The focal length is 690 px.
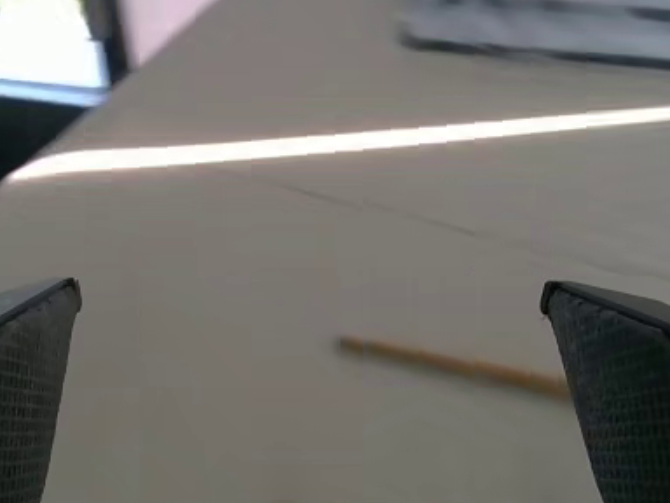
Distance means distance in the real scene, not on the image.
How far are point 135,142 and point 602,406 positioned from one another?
12.74 inches

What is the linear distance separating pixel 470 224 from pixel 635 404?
24.6cm

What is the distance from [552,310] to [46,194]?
289mm

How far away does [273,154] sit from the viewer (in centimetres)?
36.8

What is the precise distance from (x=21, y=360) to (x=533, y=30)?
0.470 m

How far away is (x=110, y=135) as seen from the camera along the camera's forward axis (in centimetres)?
37.6

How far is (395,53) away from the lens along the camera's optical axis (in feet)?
1.528

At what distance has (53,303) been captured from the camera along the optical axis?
87 millimetres

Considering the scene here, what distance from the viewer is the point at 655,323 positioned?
0.268 feet

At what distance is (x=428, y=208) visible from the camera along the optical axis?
336 millimetres

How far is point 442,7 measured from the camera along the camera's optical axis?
1.700 ft

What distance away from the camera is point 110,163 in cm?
35.5

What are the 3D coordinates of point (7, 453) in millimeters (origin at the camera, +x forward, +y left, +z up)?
(71, 35, -22)

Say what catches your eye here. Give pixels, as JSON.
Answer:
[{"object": "loose chopsticks", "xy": [461, 365]}]

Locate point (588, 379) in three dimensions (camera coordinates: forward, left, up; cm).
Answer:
(9.5, -3.3, -1.7)
